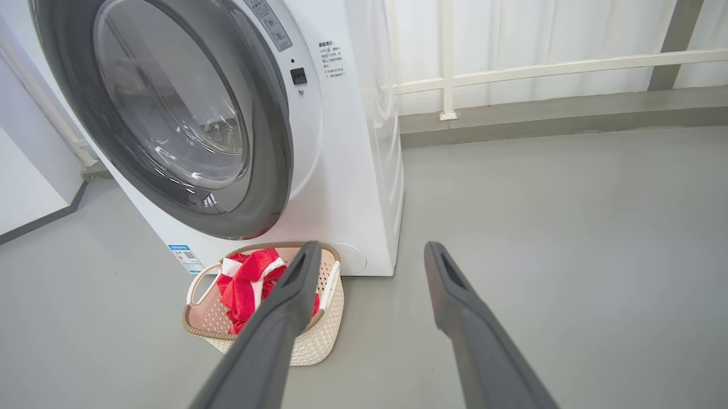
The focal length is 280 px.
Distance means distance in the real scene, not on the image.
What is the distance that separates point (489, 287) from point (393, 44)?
106.7 centimetres

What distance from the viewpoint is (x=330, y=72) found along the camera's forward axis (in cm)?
41.3

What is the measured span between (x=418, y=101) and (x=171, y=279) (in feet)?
3.959

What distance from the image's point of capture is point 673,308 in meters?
0.479

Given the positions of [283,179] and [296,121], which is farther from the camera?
[296,121]

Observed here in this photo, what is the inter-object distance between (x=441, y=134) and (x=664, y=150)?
0.749 meters

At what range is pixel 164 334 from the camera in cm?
66.8

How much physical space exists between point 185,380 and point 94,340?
1.182 ft

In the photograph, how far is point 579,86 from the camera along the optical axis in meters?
1.249

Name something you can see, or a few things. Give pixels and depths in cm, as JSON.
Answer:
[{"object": "low grey ledge", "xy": [569, 116], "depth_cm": 109.0}, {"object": "white railing", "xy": [512, 70], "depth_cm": 116.8}]

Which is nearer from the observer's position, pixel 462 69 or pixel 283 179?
pixel 283 179

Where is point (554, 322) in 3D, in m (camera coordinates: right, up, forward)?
(0.356, -0.222, 0.510)

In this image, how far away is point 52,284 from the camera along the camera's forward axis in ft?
3.115

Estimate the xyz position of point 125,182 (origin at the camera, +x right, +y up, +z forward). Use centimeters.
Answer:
(-54.4, 4.6, 63.3)

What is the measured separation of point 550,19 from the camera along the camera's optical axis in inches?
42.85

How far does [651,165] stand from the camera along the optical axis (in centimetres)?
83.3

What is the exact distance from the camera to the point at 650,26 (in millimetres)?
1033

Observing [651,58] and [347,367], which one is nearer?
[347,367]
